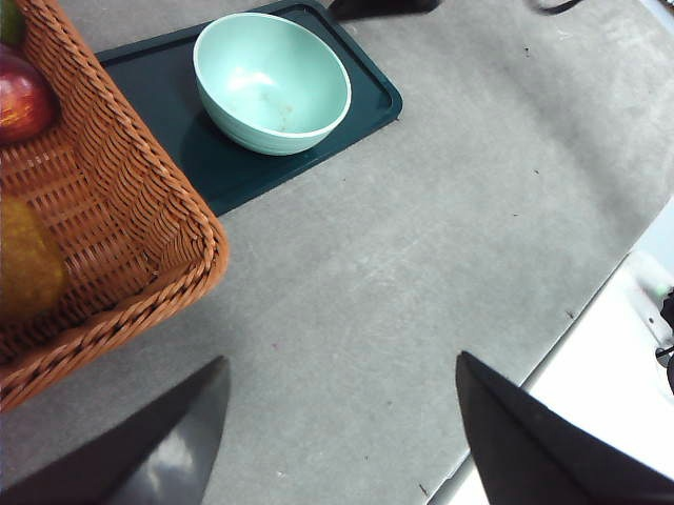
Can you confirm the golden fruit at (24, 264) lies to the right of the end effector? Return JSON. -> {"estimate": false}
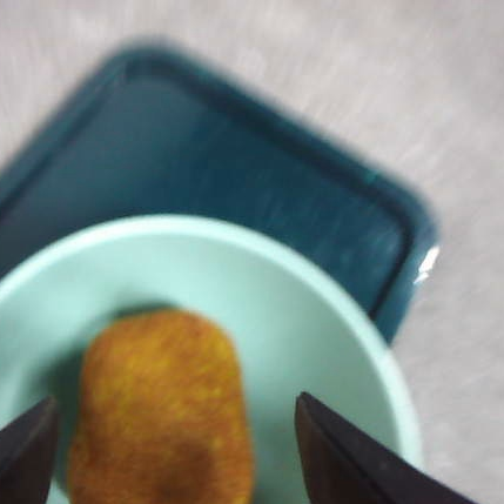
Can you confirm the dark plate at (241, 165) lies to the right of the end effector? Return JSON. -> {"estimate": true}
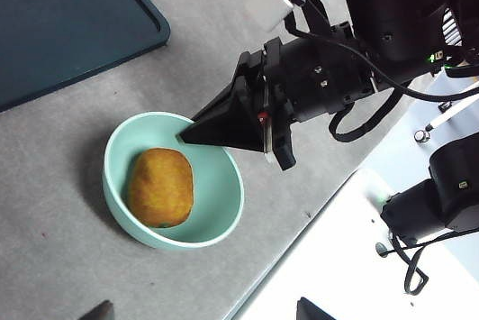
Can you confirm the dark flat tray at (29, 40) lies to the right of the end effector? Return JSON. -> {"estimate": false}
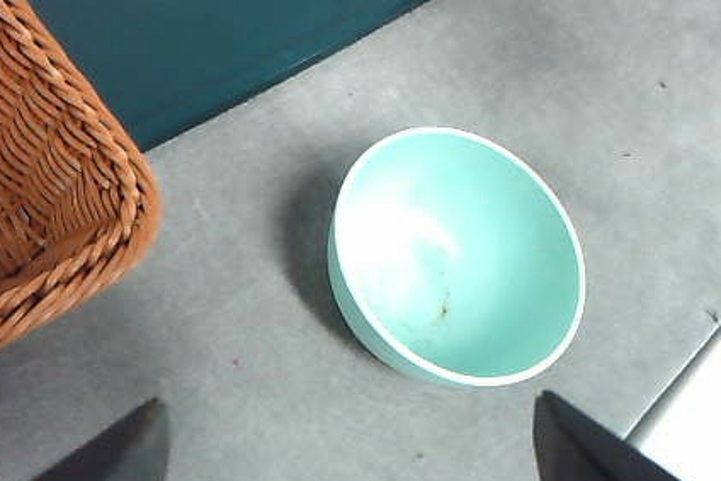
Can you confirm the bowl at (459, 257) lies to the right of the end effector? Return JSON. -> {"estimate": true}
